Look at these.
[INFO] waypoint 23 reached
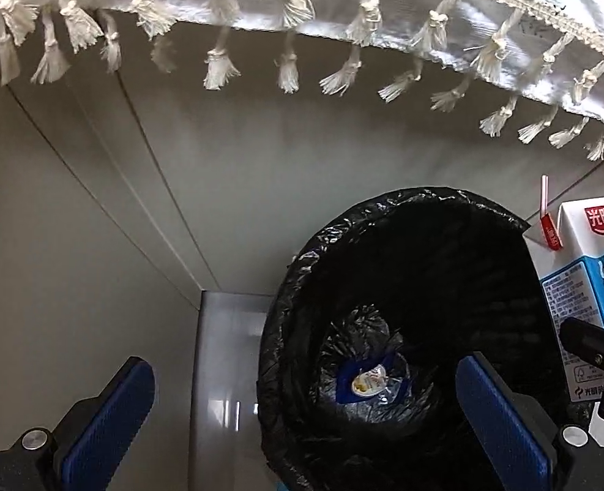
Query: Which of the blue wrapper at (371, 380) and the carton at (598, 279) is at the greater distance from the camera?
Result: blue wrapper
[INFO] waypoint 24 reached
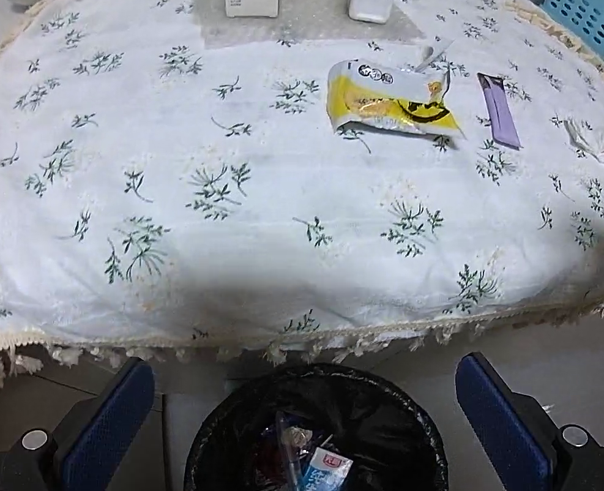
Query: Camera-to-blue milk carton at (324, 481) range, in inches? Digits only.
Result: 19.7
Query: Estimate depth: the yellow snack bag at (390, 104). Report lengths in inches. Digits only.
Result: 9.7
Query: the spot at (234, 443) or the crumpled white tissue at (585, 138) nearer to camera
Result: crumpled white tissue at (585, 138)
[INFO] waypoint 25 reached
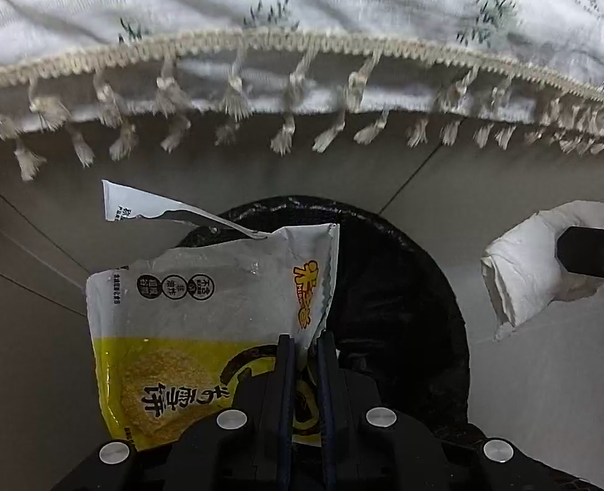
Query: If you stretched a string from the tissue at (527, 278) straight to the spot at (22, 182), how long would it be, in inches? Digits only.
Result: 13.2
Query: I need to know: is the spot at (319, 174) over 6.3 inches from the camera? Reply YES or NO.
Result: YES
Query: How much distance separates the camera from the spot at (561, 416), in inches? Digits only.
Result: 38.2
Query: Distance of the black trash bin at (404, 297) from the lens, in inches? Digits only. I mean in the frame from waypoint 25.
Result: 14.0
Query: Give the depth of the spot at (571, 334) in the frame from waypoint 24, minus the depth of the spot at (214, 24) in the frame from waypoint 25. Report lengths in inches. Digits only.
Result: 38.5
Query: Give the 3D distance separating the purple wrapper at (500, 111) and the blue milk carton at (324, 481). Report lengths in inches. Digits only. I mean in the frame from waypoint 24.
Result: 21.6
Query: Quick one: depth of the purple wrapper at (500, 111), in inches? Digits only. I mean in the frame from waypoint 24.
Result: 11.2
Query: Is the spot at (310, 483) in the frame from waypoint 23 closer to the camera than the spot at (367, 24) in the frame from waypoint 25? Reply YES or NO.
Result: NO
